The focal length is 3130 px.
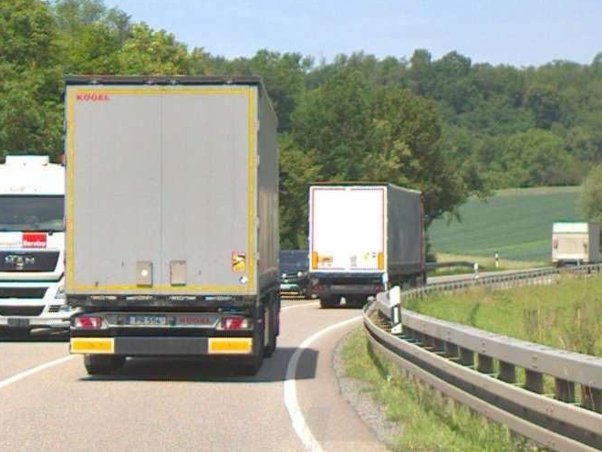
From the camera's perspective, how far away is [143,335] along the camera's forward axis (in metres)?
40.8

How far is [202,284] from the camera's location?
39884 millimetres

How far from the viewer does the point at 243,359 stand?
40.8 m

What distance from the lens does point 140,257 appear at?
39.9 m

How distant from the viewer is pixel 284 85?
39675mm

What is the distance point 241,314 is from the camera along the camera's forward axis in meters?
40.0

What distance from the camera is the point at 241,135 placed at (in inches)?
1573

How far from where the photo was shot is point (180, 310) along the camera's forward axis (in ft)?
143
